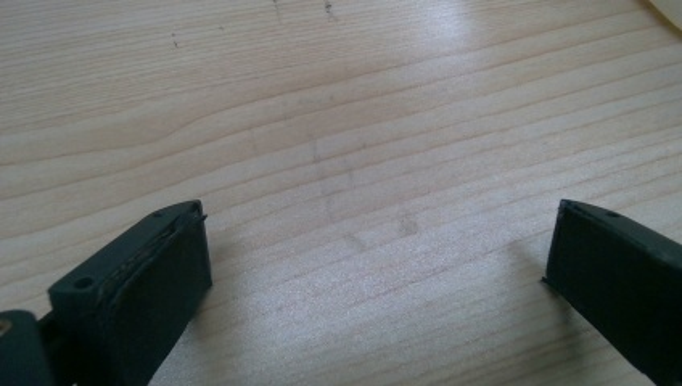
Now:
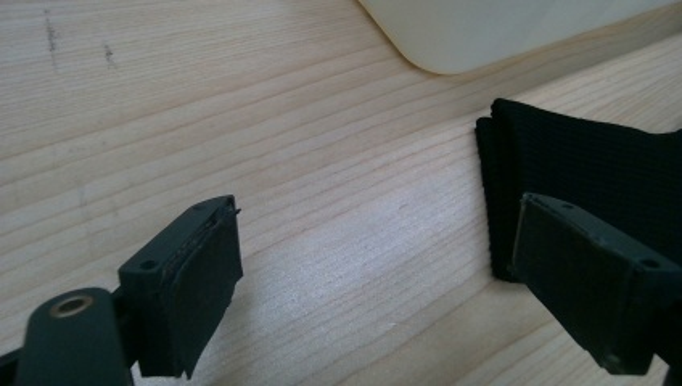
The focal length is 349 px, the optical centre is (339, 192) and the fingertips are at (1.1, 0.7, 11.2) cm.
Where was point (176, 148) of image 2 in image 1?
[407, 111]
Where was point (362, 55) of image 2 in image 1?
[612, 22]
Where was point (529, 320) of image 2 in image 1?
out of view
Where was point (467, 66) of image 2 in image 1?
out of view
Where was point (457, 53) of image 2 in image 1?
out of view
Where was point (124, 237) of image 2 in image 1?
[362, 202]
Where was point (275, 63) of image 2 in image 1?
[507, 26]
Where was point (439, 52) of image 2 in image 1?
out of view
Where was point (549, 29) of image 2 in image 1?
out of view
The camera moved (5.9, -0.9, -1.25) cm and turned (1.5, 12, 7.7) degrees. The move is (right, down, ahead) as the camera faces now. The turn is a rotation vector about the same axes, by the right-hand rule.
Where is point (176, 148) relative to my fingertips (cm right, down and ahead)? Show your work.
Match in image 1: (407, 111)
Lens distortion: small
Corrected for the turn = (407, 111) rotated by (-1.5, -12, -7.7) degrees = (323, 118)
Disparity in x = 323 - 176 = 147 px
Pixels from centre = 323 - 339 = -16 px
Depth = (focal length * move right - pixels from centre * move ahead) / disparity = (349 * 5.9 - (-16) * (-1.25)) / 147 = (2059.1 - 20) / 147 = 2039.1 / 147 = 13.9 cm
Right of the camera = (x - centre x) * depth / focal length = (176 - 339) * 13.9 / 349 = -6.5 cm
Down from the camera = (y - centre y) * depth / focal length = (148 - 192) * 13.9 / 349 = -1.8 cm
From the fingertips = (right, down, depth) - fingertips = (-6.5, -1.8, 13.9) - (1.1, 0.7, 11.2) = (-7.6, -2.5, 2.7) cm
Between the fingers? no
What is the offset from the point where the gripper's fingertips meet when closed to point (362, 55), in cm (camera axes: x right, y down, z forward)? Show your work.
Match in image 1: (612, 22)
Lens distortion: small
Corrected for the turn = (612, 22) rotated by (-1.5, -12, -7.7) degrees = (487, 26)
Disparity in x = 487 - 362 = 125 px
Pixels from centre = 487 - 339 = 148 px
Depth = (focal length * move right - pixels from centre * move ahead) / disparity = (349 * 5.9 - 148 * (-1.25)) / 125 = (2059.1 - (-185)) / 125 = 2244.1 / 125 = 18.0 cm
Right of the camera = (x - centre x) * depth / focal length = (362 - 339) * 18.0 / 349 = 1.2 cm
Down from the camera = (y - centre y) * depth / focal length = (55 - 192) * 18.0 / 349 = -7.1 cm
From the fingertips = (right, down, depth) - fingertips = (1.2, -7.1, 18.0) - (1.1, 0.7, 11.2) = (0.1, -7.8, 6.8) cm
Between the fingers? no
